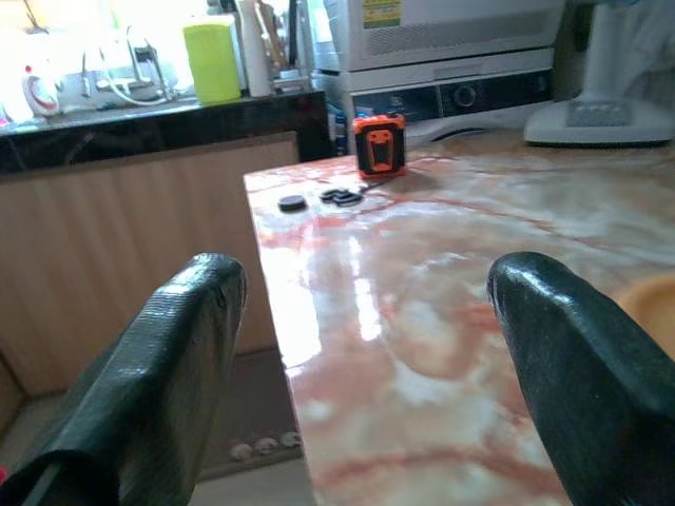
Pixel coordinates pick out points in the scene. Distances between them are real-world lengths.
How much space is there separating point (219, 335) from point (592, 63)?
2.973 ft

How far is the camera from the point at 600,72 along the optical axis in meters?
0.768

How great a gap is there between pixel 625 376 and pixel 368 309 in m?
0.292

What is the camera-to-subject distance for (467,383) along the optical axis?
264 mm

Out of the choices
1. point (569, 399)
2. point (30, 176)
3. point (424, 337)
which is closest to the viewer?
point (569, 399)

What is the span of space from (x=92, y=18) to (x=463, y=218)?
1.393 metres

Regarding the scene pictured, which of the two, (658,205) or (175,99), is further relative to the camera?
(175,99)

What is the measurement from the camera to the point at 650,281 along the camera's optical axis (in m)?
0.241

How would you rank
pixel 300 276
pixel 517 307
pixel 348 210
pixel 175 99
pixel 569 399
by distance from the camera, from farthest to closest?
pixel 175 99 > pixel 348 210 > pixel 300 276 > pixel 517 307 > pixel 569 399

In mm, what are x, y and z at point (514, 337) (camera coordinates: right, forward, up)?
(38, 94, -20)

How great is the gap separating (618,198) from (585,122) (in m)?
0.258

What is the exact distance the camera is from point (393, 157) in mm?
663

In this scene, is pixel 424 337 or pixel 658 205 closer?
pixel 424 337

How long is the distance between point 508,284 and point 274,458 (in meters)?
1.047

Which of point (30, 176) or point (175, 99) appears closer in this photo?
point (30, 176)

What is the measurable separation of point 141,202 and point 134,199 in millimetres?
19

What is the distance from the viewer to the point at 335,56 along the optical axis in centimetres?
104.6

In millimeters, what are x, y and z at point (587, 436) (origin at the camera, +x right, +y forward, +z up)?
(39, 67, -30)

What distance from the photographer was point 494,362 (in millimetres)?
277

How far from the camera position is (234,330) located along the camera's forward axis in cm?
10.1

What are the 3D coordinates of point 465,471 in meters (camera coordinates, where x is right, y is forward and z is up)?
(0.061, 0.210, -0.111)

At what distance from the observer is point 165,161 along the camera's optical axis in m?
1.057

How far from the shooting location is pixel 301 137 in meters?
1.084
